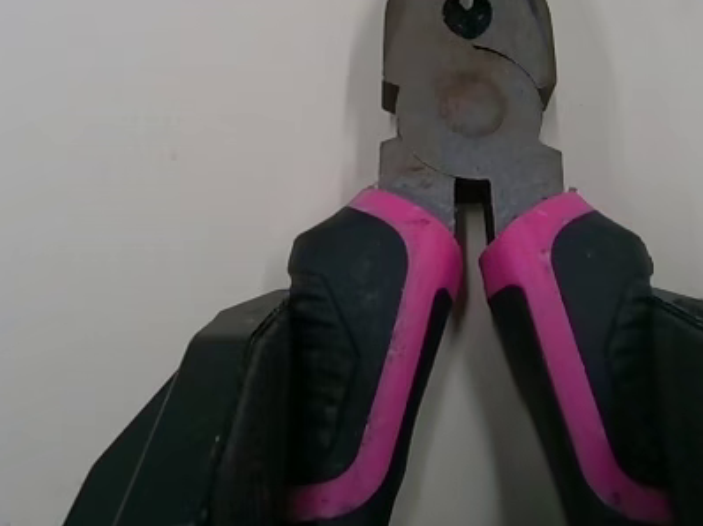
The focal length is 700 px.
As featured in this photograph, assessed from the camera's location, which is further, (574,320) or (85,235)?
(85,235)

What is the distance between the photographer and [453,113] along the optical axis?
0.305 feet

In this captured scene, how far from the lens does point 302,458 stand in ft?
0.272

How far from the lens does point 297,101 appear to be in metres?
0.110

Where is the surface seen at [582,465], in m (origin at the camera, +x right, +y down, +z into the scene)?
(0.026, 0.022, 0.075)

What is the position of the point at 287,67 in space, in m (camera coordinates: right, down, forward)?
(-0.010, -0.031, 0.111)

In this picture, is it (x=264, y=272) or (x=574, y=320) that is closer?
(x=574, y=320)

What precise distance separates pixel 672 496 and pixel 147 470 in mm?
55

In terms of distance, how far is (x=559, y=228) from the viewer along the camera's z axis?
8.4cm

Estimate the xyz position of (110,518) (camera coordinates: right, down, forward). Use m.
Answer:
(-0.021, 0.023, 0.063)

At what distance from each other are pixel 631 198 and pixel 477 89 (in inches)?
1.23

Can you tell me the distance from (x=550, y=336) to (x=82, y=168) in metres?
0.073

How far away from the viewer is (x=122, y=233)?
0.342 feet

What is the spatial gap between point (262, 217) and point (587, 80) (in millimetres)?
57

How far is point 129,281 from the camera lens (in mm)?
102

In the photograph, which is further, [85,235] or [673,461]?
[85,235]

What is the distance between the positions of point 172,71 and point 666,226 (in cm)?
8.1

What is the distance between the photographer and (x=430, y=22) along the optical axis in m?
0.097

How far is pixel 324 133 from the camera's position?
10.8 cm

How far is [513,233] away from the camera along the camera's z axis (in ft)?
0.275
